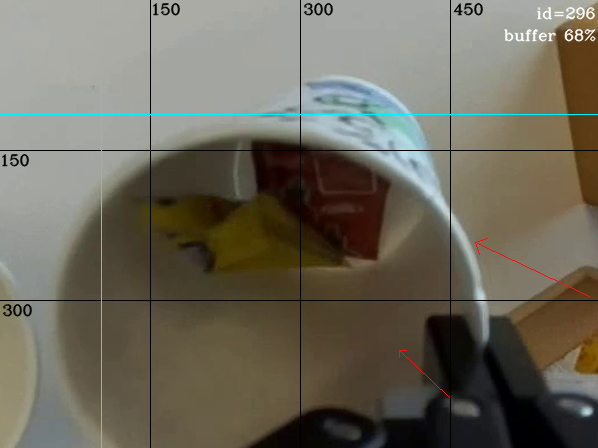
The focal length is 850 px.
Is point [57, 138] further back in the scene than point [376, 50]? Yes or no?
no
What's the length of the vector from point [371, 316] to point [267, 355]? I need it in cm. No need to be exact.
3 centimetres or so.
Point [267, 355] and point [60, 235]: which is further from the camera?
Point [60, 235], I'd say.
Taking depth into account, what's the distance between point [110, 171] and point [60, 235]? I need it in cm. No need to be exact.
Estimated: 3 centimetres.
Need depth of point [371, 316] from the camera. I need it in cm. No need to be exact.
Maybe 20 centimetres.
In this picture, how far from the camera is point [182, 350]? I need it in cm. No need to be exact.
It's about 19 centimetres away.
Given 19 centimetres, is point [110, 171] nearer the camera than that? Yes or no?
no
